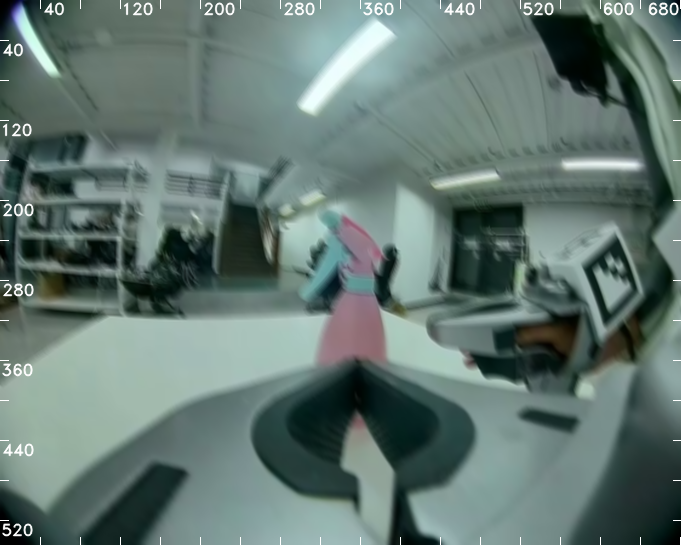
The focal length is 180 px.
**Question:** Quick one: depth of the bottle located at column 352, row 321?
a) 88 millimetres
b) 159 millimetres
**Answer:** b

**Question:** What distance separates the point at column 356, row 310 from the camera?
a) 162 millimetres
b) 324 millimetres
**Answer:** a

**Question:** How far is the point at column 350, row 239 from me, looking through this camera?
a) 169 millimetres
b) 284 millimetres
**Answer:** a

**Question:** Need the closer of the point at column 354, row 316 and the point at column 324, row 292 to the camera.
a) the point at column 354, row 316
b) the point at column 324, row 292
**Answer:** a

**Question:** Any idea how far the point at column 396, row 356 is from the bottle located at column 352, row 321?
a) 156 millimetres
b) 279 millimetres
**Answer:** b

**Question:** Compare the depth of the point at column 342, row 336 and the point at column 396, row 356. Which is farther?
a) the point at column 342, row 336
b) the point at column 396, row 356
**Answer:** b

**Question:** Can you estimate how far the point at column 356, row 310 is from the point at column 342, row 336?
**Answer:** 26 millimetres

